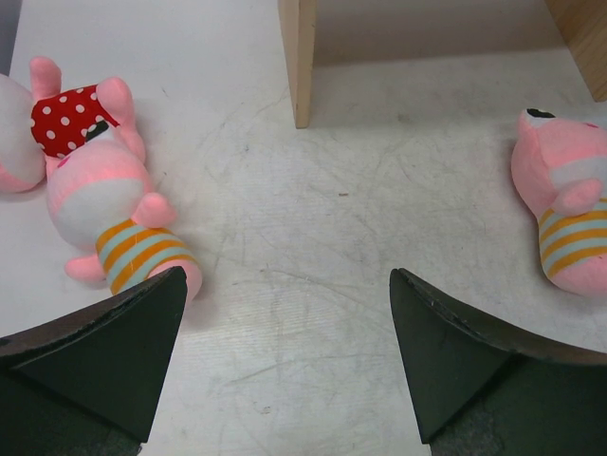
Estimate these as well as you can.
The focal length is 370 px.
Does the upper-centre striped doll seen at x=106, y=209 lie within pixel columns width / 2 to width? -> No.
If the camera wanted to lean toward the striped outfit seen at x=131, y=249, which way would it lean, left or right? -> Left.
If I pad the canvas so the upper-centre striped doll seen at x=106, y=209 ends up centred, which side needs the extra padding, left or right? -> Left.
